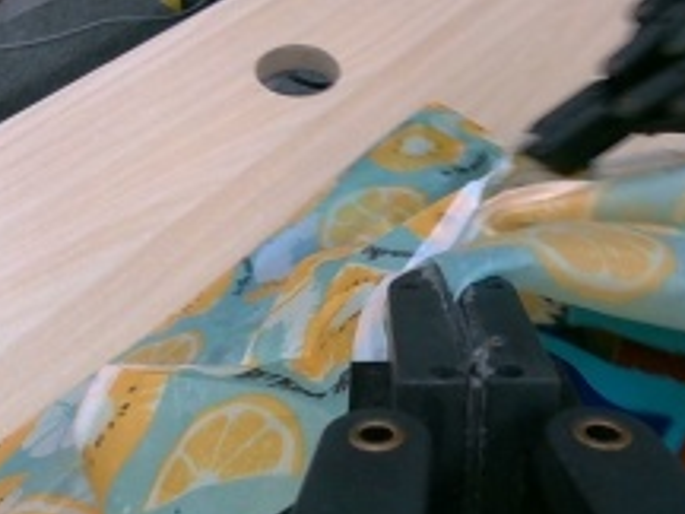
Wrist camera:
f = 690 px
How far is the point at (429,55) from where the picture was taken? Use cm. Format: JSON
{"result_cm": 42.6}
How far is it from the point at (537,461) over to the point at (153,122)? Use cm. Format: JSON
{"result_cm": 34.5}
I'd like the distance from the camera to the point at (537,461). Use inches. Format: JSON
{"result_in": 2.8}
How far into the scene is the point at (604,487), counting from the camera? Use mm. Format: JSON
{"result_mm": 61}
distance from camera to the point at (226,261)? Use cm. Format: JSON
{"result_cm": 32.3}
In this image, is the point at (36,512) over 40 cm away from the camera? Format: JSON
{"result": false}
